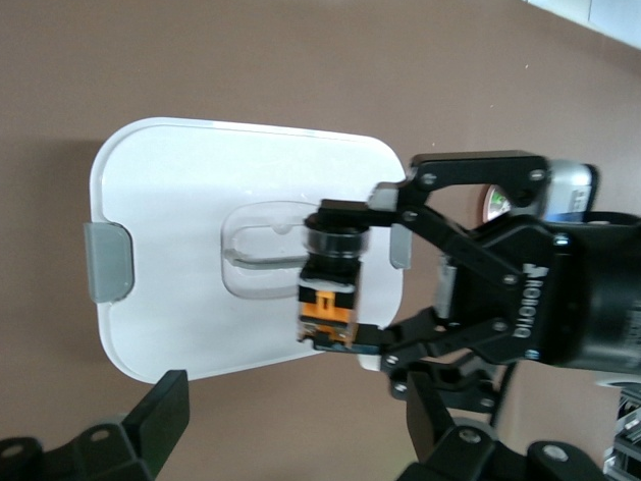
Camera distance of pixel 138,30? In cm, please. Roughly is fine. About 44 centimetres.
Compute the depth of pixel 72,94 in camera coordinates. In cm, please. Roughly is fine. Around 42 centimetres.
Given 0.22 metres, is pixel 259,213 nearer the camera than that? no
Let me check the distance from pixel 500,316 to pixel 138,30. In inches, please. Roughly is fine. Best guess: 19 inches.
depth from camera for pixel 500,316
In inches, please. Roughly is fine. Somewhere near 7 inches.
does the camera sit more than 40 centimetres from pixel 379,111 yes
